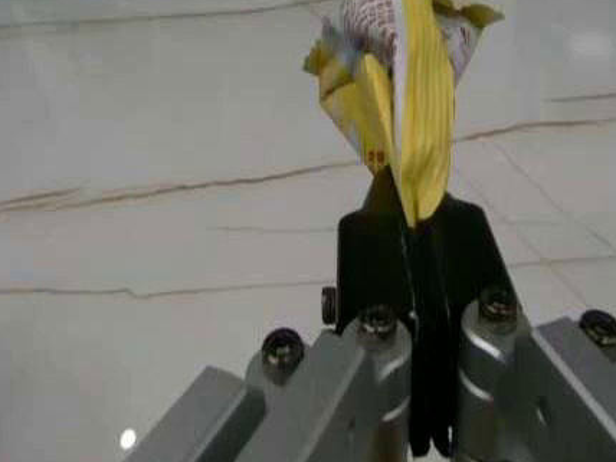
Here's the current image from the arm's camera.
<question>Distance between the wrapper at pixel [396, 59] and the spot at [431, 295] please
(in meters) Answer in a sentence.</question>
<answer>The distance of the wrapper at pixel [396, 59] from the spot at [431, 295] is about 0.050 metres.</answer>
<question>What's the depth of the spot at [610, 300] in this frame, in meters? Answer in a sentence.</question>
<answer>The estimated depth of the spot at [610, 300] from the camera is 0.277 metres.</answer>
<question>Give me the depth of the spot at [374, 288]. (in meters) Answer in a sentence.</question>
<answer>The estimated depth of the spot at [374, 288] from the camera is 0.103 metres.</answer>
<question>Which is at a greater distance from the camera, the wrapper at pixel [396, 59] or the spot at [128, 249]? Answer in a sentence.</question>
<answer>Between the wrapper at pixel [396, 59] and the spot at [128, 249], the greater distance from the camera belongs to the spot at [128, 249].</answer>
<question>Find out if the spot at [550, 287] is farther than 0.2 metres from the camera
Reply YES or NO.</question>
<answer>YES</answer>
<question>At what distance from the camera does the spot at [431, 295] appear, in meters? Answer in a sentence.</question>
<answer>The spot at [431, 295] has a depth from the camera of 0.101 metres.</answer>
